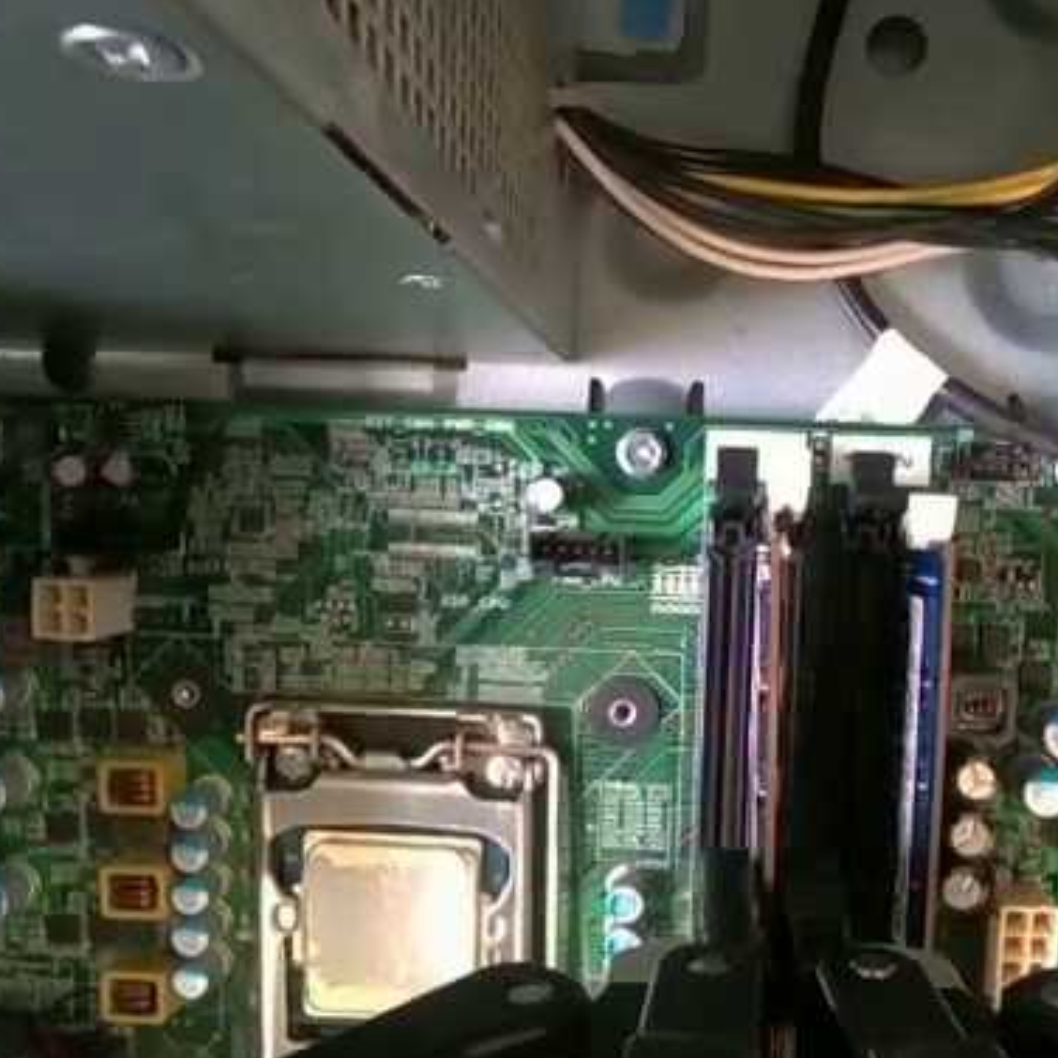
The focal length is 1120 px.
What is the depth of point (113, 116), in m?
0.065
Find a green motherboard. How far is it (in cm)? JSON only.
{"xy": [113, 654], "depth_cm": 18.8}
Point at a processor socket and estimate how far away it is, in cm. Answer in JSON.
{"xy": [409, 817], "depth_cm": 18.6}
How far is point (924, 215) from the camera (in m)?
0.181
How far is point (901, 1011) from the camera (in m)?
0.107
